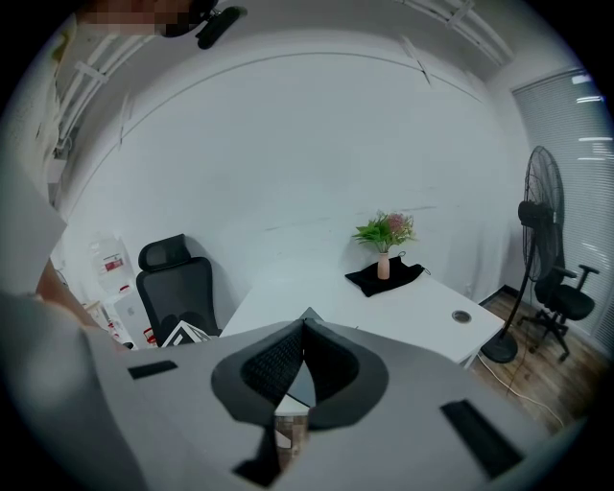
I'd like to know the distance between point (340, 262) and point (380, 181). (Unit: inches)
around 18.1 inches
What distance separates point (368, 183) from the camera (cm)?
around 64.5 centimetres
